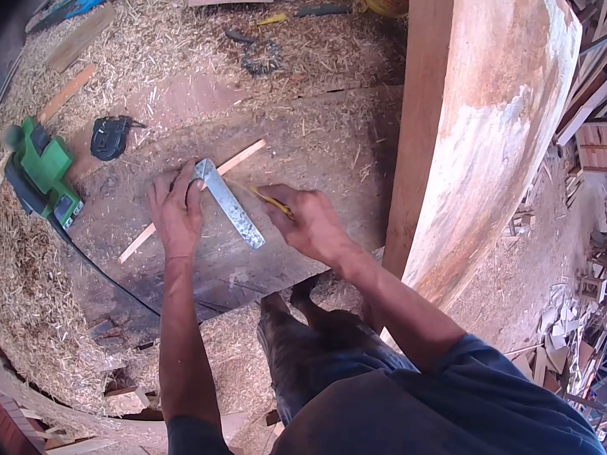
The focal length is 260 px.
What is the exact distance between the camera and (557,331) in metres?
1.874

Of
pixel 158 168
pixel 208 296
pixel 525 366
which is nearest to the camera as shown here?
pixel 158 168

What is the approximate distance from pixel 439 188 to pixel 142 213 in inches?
20.63

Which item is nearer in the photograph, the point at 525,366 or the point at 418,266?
the point at 418,266

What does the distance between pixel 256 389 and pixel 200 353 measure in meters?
1.218

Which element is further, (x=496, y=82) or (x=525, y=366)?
(x=525, y=366)

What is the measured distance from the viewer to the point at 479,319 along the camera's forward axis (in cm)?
165.2

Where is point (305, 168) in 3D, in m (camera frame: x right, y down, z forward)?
(0.002, -0.113, 0.491)

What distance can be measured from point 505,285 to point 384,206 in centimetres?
196.0

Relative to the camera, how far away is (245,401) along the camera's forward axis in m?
1.260

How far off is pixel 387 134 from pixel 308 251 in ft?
1.104

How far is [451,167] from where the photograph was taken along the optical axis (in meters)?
0.333

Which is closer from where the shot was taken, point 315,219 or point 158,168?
point 315,219

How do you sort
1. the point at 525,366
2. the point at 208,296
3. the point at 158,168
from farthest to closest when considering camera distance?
the point at 525,366 > the point at 208,296 > the point at 158,168

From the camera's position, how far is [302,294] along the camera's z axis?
127.9 cm

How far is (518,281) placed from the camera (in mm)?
1694

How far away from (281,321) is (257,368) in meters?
0.687

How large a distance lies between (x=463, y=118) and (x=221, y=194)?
40.4cm

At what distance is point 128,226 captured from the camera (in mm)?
420

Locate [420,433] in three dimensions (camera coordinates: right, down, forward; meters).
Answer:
(0.113, 0.216, 0.186)

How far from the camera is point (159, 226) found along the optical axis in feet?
1.249

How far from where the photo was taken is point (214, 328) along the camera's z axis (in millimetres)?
1114

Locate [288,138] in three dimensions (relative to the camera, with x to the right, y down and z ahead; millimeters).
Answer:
(-32, -168, 472)
